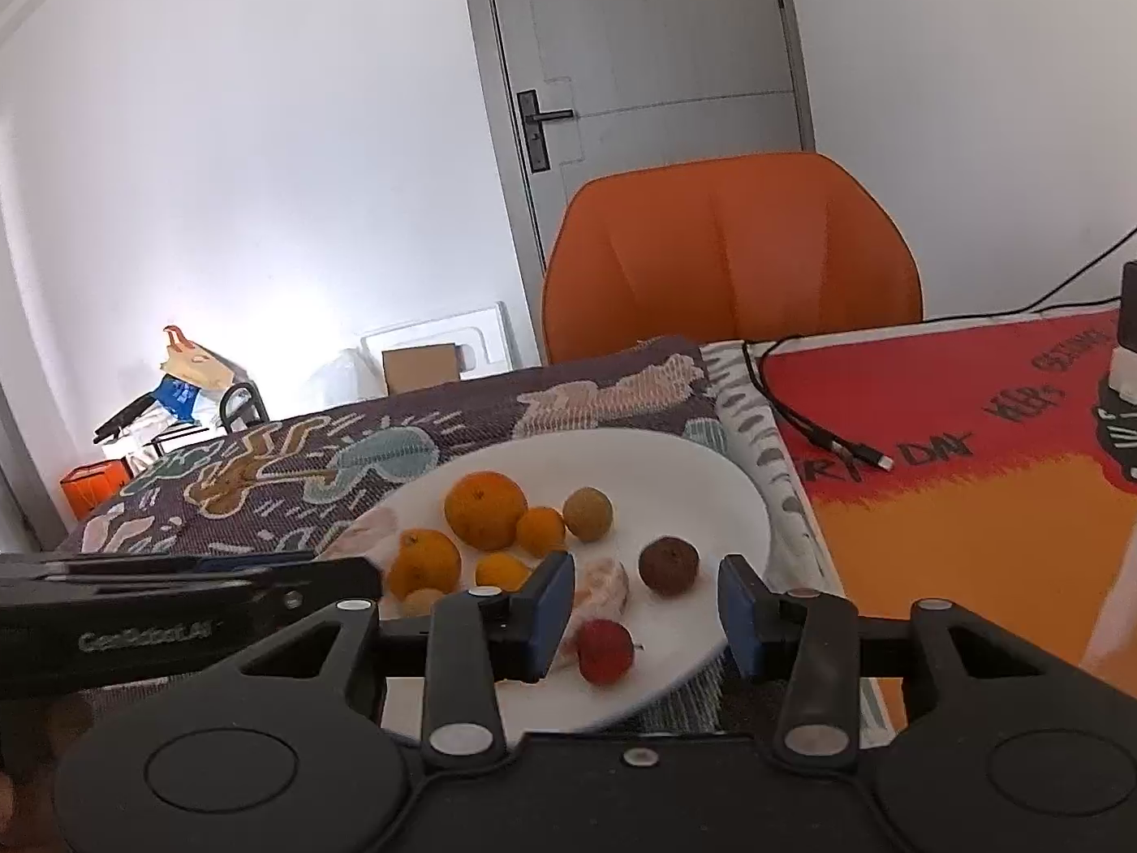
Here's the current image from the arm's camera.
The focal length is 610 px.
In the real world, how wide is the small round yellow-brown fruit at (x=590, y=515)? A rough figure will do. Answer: 25 millimeters
